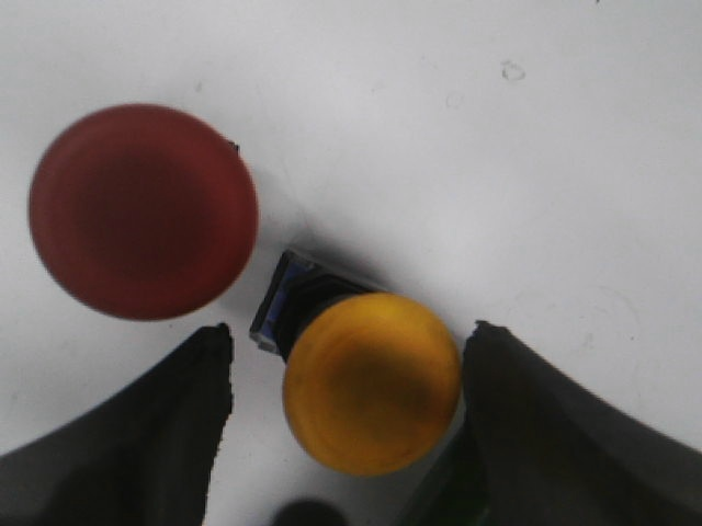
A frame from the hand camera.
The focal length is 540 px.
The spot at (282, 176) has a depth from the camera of 176 mm.
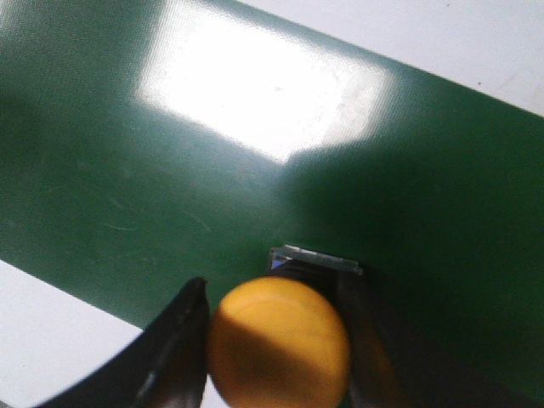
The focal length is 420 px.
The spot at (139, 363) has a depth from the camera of 74 mm.
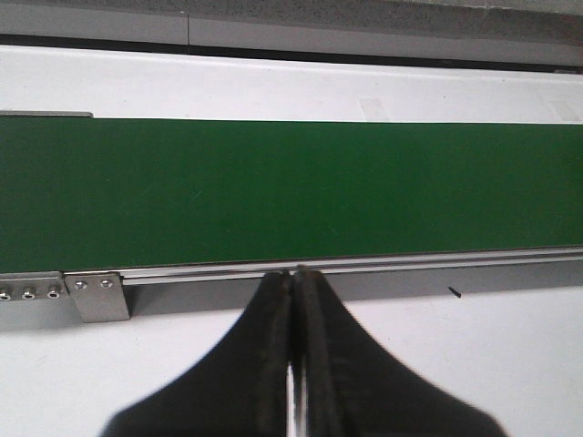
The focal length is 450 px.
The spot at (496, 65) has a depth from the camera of 662 mm.
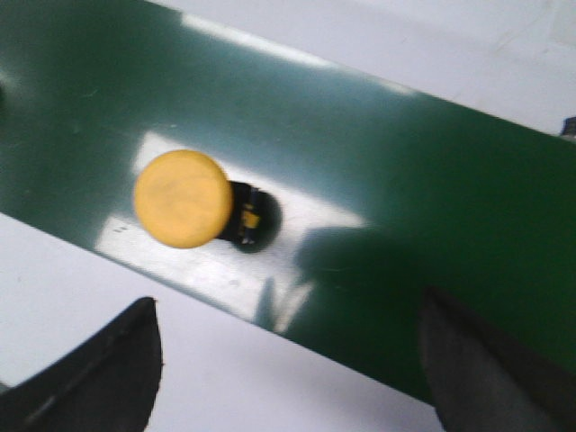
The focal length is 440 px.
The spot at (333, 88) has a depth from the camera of 237 mm.
